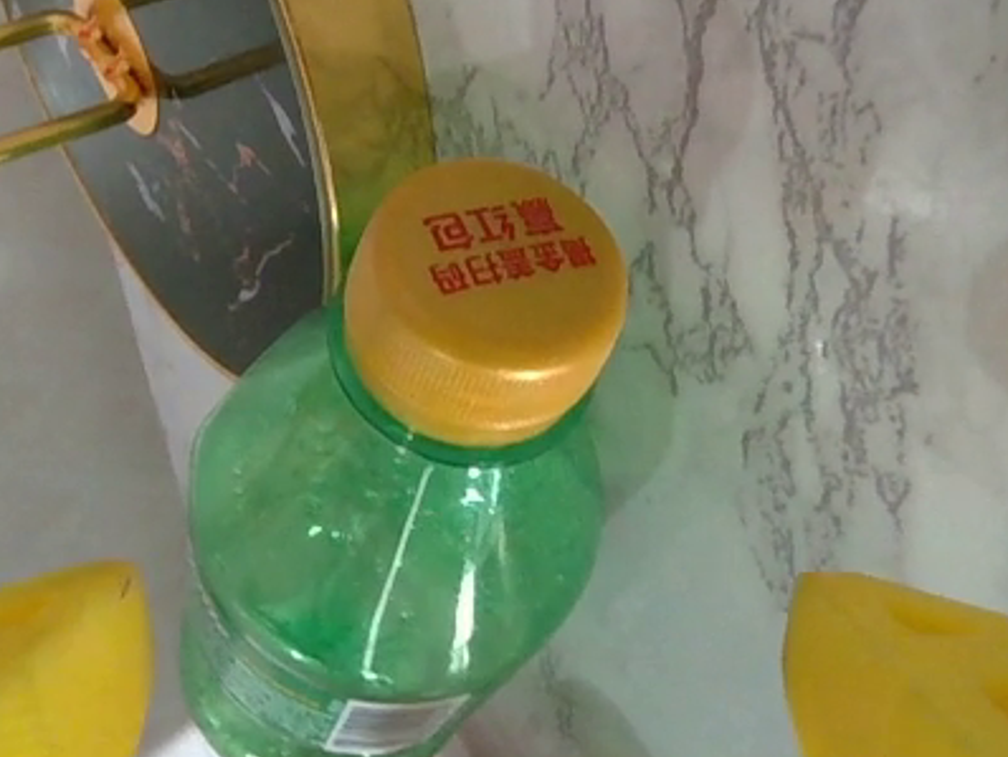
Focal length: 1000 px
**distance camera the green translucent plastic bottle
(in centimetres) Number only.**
12.2

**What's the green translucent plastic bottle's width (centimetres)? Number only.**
5.7

